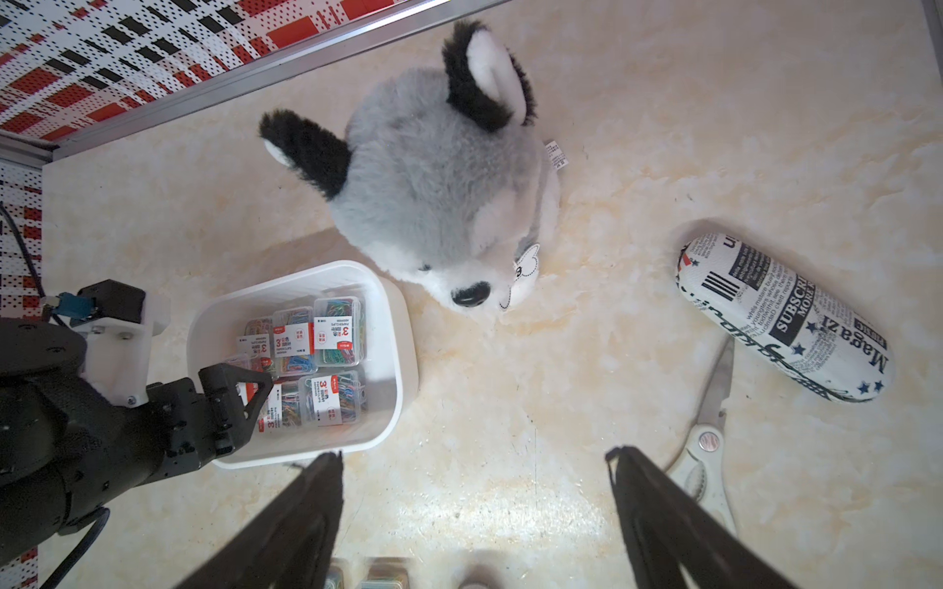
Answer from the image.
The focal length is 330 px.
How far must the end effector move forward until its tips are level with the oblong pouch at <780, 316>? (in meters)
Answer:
0.157
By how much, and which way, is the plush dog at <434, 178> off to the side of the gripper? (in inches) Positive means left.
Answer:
0.7
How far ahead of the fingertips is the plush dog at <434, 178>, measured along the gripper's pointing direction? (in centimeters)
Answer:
7.9
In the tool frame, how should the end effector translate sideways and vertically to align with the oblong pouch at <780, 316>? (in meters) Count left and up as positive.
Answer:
[-0.232, -0.042]
